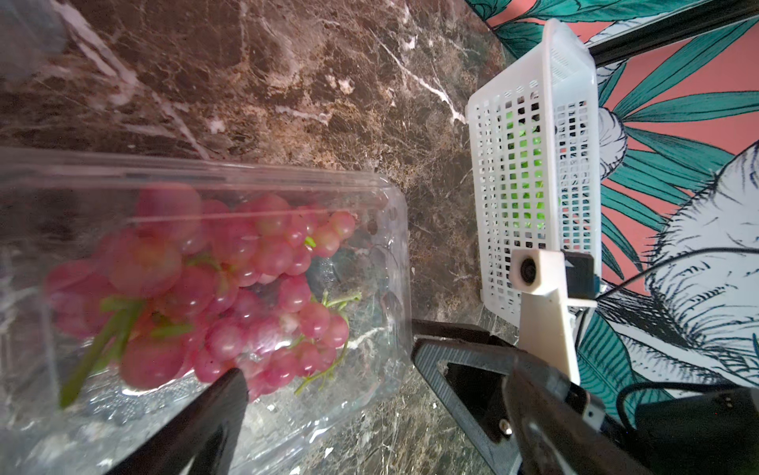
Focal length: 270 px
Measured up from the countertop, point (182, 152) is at 0.0 in.
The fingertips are 4.3 in off the countertop.
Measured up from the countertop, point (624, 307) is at 5.2 in.
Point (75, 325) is 0.8 in above the countertop.
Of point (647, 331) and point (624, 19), point (647, 331) is higher.
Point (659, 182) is 6.9 in above the countertop.
